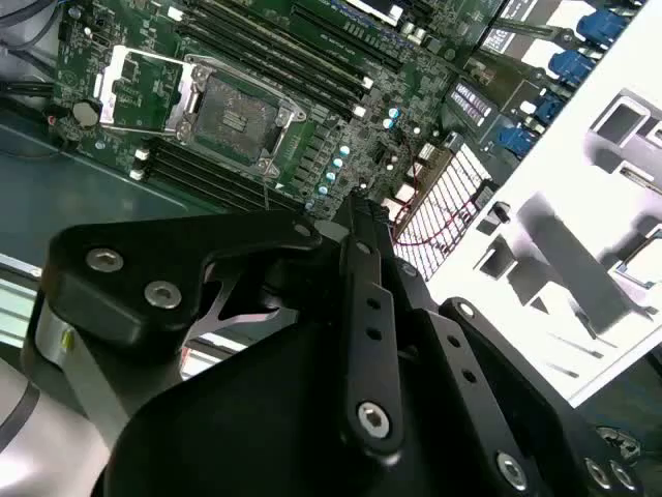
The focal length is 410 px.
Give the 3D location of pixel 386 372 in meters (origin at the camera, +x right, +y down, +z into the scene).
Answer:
(0.010, 0.023, 0.074)

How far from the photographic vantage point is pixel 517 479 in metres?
0.063

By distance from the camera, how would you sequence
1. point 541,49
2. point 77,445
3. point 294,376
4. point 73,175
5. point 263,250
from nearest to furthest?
point 294,376, point 263,250, point 541,49, point 73,175, point 77,445

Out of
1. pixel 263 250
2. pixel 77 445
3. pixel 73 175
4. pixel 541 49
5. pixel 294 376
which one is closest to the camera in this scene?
pixel 294 376

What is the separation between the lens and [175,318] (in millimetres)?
70

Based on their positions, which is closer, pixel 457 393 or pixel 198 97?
pixel 457 393

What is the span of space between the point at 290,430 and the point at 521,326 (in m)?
0.473

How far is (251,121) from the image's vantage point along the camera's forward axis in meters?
0.337

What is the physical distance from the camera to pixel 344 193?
14.56 inches

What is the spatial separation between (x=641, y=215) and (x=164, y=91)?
17.48 inches

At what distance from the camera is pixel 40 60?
33.7cm

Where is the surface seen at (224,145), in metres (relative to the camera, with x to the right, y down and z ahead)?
(-0.088, -0.086, 0.348)

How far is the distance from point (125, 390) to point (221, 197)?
0.323 meters

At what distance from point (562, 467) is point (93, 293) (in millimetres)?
91

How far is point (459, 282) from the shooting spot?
23.2cm

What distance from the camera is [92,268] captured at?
71 millimetres

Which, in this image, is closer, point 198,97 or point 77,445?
point 198,97

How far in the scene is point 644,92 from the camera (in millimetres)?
329

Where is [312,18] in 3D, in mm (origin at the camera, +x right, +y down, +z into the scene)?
(-12, -166, 297)

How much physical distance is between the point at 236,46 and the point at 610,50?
24.4 centimetres

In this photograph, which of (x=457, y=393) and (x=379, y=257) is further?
(x=379, y=257)

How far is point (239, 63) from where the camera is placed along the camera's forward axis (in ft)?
1.034

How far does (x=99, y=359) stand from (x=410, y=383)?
0.192 ft
